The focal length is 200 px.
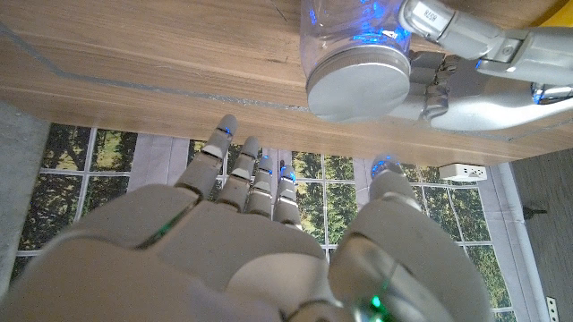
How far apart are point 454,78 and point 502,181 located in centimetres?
90.8

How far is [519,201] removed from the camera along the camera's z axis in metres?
0.771

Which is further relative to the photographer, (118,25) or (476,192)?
(476,192)

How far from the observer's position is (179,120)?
1.630 feet

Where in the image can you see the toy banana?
[561,15]

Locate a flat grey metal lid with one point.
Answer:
[359,82]

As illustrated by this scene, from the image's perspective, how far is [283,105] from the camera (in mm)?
426

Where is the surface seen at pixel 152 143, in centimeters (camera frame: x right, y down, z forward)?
(-40.8, -6.8, 59.4)

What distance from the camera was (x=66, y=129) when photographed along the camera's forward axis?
1.815 ft

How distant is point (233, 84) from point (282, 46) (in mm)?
124

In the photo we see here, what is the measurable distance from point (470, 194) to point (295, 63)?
83.0 cm

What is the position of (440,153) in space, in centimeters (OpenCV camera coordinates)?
(48.4, -4.4, 64.1)

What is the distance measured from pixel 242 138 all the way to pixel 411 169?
609 millimetres

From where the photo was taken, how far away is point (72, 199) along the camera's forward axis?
53.0 centimetres

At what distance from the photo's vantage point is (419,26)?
5.54 inches

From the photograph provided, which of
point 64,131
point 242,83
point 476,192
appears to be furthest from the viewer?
point 476,192

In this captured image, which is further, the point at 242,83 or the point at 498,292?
the point at 498,292

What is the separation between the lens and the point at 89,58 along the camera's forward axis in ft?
1.040

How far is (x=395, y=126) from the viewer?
1.615 ft
